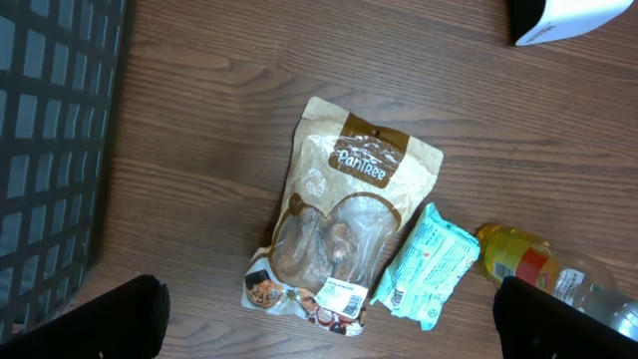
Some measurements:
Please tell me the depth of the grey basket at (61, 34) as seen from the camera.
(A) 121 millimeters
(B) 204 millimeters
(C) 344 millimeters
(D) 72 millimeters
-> (B) 204 millimeters
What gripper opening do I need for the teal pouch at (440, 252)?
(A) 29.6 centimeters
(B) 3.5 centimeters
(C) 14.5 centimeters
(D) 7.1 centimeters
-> (D) 7.1 centimeters
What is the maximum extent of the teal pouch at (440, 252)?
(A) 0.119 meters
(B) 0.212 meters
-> (A) 0.119 meters
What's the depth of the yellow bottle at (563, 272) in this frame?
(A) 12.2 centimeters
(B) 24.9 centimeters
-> (B) 24.9 centimeters
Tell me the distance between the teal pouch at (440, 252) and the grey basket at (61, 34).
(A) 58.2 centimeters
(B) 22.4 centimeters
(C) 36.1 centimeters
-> (C) 36.1 centimeters
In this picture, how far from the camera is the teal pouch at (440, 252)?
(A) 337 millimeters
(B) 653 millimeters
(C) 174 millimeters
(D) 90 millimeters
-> (A) 337 millimeters
